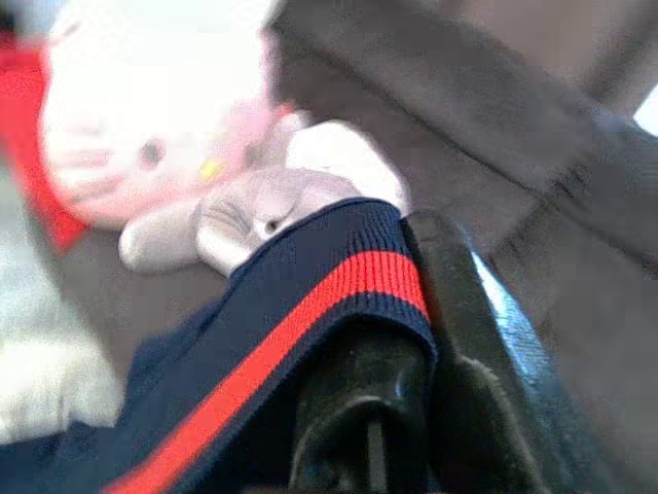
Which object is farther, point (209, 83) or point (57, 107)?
point (209, 83)

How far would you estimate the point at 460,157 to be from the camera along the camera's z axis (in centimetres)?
85.6

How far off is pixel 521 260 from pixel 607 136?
0.292 meters

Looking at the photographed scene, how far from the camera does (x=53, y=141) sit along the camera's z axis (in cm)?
61.3

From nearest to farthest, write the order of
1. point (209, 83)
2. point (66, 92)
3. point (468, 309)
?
point (468, 309), point (66, 92), point (209, 83)

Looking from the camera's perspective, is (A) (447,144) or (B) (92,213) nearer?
(B) (92,213)

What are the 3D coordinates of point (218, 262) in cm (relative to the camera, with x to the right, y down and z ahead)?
(-18.0, 3.5, 68.4)

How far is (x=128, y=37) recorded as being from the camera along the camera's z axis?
63.7 cm

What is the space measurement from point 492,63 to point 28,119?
868 mm

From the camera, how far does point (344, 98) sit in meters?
0.965

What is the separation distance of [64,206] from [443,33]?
0.821 metres

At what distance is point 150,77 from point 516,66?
708 mm

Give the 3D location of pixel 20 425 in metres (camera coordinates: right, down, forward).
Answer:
(-0.622, 0.372, 0.840)

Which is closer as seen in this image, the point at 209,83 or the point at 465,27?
the point at 209,83

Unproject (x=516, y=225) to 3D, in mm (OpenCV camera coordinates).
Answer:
(369, -31, 815)

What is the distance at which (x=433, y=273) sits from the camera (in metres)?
0.067

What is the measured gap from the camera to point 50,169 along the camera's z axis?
0.630m

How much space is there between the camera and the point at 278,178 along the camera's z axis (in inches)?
25.44

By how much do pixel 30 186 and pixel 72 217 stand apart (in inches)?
3.20

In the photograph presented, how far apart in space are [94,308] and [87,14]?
0.463 meters

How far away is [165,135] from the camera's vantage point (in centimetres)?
66.4

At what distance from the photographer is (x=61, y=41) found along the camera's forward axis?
60.7 centimetres

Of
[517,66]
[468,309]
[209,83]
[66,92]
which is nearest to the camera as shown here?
[468,309]
